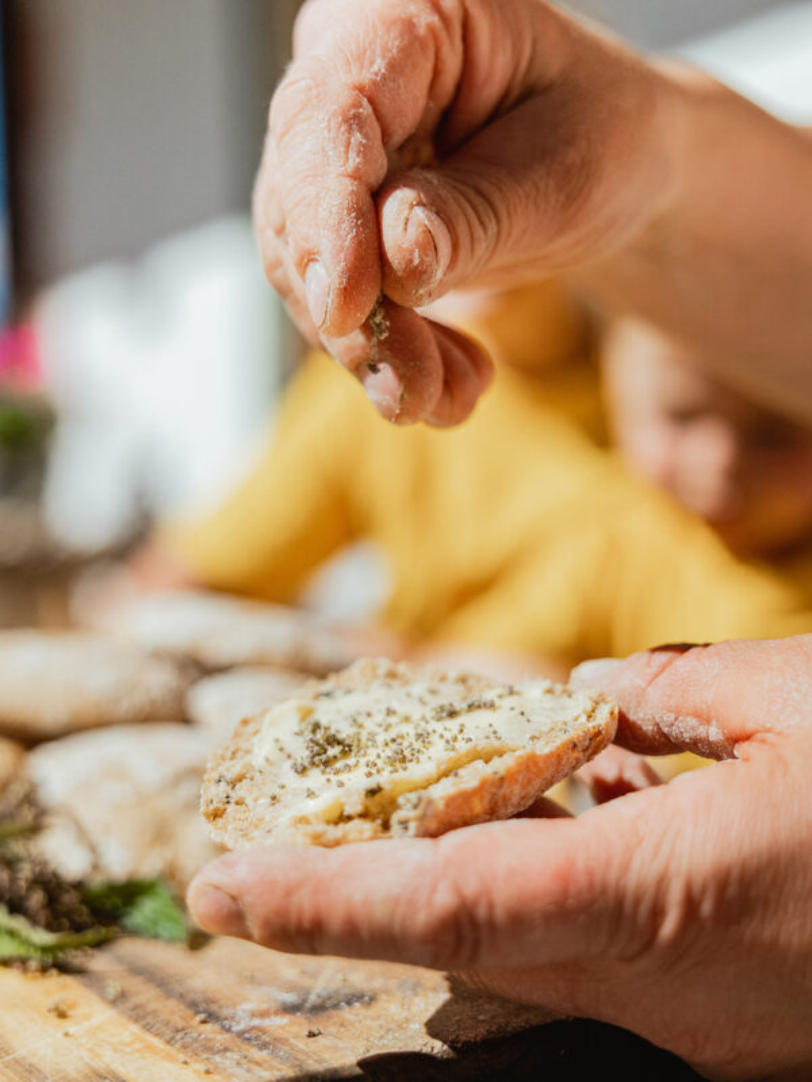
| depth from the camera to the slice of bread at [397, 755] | 316 mm |
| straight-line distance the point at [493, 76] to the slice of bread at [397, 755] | 148 mm |
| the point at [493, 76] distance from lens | 357 mm |
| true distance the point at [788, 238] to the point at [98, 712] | 233 mm |
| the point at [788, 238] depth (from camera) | 458 mm |
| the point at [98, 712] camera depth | 467 mm |
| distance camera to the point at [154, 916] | 370 mm |
